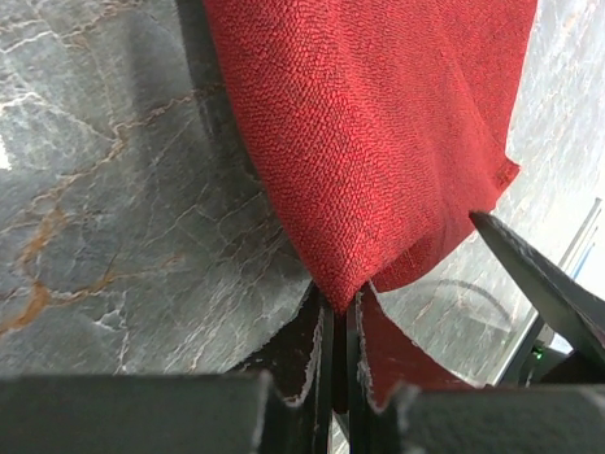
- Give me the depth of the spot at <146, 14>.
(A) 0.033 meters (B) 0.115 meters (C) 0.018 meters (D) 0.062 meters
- B
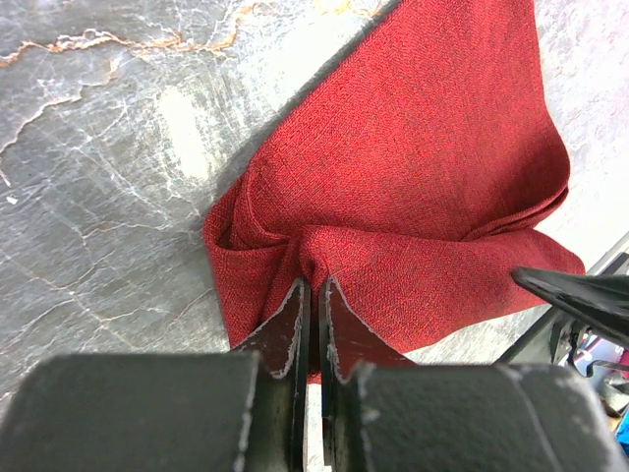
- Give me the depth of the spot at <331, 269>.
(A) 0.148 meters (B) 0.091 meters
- A
